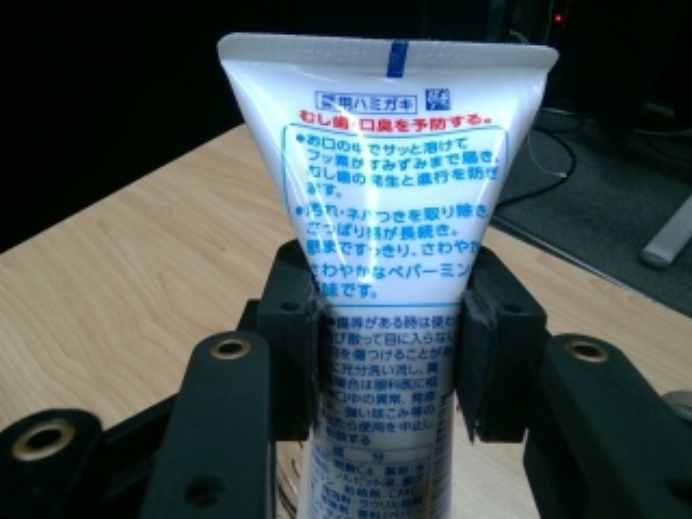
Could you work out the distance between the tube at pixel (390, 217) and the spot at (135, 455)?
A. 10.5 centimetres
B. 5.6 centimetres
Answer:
B
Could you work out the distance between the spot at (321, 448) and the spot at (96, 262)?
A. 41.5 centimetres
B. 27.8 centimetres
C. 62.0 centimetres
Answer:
A
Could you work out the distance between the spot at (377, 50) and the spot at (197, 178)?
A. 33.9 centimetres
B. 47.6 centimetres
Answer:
B
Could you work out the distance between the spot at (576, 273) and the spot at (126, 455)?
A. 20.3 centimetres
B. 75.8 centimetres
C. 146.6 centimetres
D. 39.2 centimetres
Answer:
D
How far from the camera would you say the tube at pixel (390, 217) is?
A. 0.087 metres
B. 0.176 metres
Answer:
A
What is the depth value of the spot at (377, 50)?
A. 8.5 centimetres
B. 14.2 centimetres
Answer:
A
